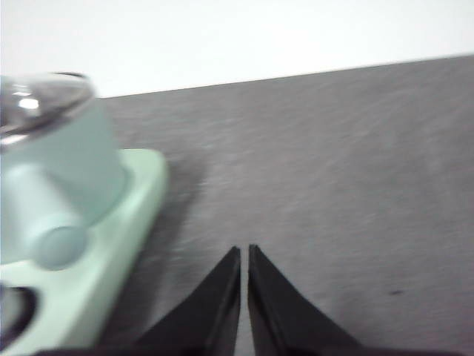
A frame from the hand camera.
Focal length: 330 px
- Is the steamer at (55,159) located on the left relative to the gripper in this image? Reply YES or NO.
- YES
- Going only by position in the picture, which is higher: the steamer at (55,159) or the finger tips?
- the steamer at (55,159)
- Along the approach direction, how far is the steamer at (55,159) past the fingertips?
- 11.1 cm
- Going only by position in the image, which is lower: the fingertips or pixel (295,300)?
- pixel (295,300)
